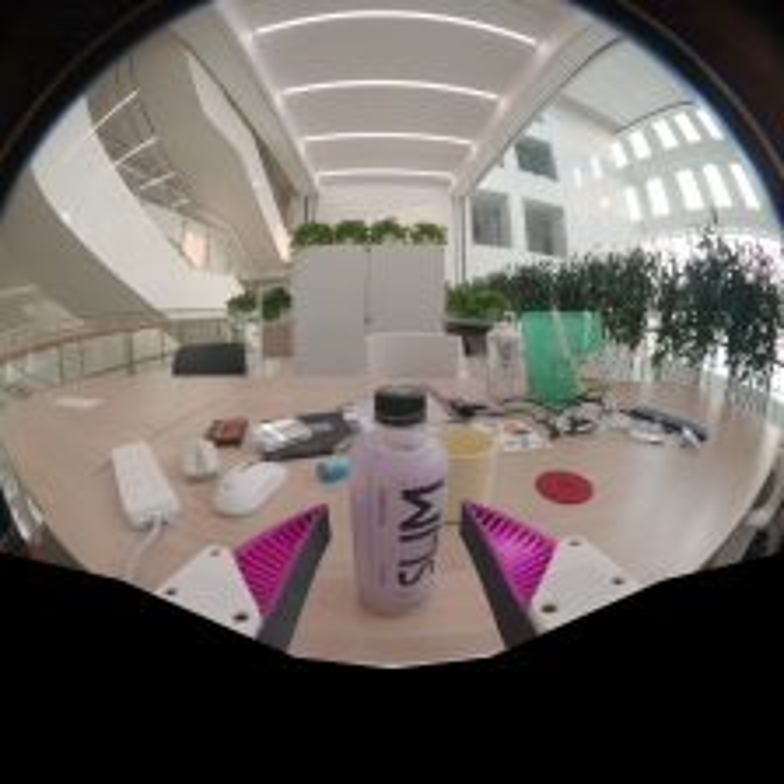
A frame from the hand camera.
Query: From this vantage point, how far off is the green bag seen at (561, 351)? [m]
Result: I'd estimate 0.759 m.
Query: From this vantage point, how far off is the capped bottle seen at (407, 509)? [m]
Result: I'd estimate 0.165 m.
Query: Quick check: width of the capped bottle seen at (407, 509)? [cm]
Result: I'd put it at 5.7 cm.
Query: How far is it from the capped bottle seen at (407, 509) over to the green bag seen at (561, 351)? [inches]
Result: It's about 30.4 in.
